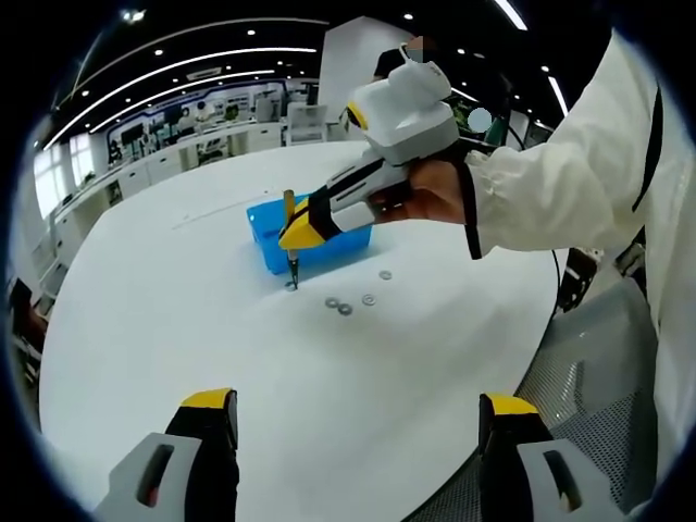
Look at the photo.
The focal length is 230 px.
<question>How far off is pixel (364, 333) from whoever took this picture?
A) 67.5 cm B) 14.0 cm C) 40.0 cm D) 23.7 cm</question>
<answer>D)</answer>
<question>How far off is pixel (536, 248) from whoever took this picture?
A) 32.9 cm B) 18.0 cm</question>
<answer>B)</answer>
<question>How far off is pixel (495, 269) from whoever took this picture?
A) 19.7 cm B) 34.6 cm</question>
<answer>B)</answer>
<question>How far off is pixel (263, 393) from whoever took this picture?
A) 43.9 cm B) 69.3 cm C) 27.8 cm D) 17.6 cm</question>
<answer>D)</answer>
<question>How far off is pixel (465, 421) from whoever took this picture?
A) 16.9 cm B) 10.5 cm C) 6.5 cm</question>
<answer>A)</answer>
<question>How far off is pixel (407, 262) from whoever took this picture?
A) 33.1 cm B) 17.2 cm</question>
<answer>A)</answer>
